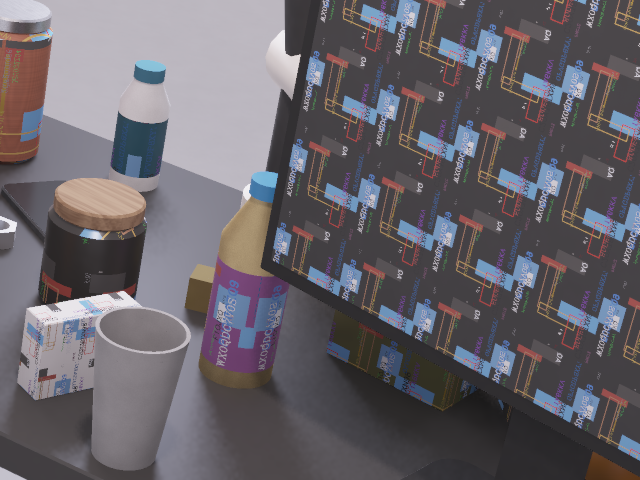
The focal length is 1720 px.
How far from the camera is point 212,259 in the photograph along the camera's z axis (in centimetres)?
158.9

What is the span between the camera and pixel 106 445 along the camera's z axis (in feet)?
4.076

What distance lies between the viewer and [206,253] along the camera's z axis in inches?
62.94

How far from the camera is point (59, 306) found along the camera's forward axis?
4.312ft

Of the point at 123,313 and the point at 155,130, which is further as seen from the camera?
the point at 155,130

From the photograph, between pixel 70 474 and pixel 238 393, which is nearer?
pixel 70 474

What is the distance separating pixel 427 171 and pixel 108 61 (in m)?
3.223

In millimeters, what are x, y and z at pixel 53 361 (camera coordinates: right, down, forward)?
(-203, 92, 1306)

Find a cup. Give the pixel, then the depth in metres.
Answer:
[134, 383], 1.210 metres

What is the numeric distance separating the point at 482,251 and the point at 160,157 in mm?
598

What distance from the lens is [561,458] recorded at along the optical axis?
1.177 metres

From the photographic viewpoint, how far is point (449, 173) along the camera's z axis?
1.172 meters

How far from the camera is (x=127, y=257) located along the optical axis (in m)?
1.423

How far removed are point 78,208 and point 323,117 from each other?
0.269m

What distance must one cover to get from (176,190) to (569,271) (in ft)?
2.187

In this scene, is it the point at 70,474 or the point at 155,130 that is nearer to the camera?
the point at 70,474

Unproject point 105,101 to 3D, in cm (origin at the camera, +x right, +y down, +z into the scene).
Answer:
(-50.9, -32.8, 407.4)

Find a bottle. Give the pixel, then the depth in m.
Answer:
(141, 128), 1.666 m

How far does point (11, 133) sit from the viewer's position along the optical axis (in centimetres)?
167.6
